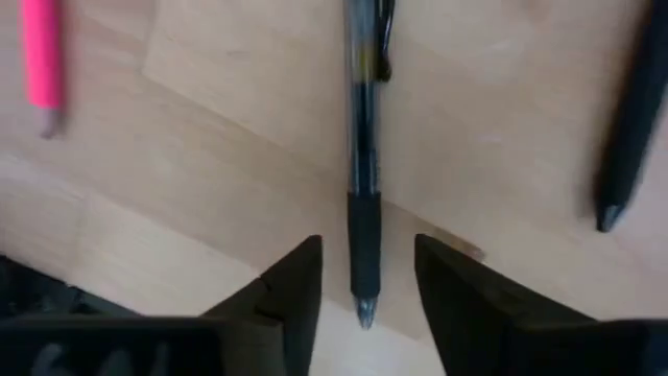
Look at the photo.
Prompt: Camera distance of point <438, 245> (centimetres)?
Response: It's 9.5 cm away.

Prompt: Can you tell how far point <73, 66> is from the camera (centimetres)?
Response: Around 10.0 cm.

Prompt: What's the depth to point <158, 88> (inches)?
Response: About 4.0 in from the camera.

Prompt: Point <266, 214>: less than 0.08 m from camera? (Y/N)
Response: N

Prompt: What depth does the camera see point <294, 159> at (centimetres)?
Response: The camera is 11.0 cm from point <294, 159>.

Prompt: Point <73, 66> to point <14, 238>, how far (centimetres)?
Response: Best guess: 6.8 cm.

